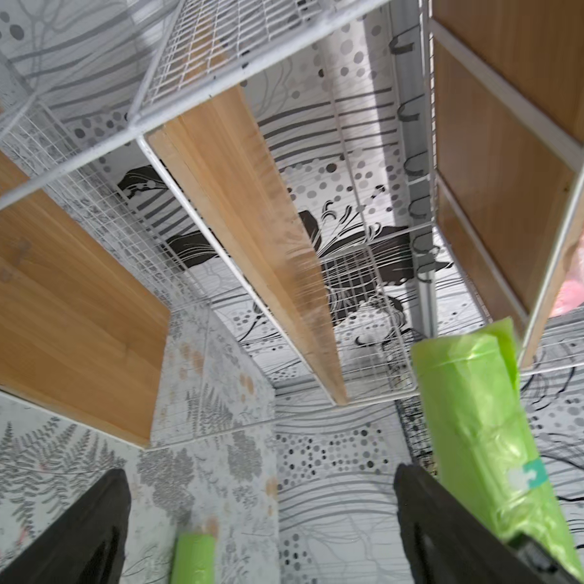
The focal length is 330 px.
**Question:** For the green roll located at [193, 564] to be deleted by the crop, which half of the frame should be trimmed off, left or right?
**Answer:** Left.

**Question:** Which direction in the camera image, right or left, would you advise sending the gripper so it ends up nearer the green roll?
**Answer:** Left.

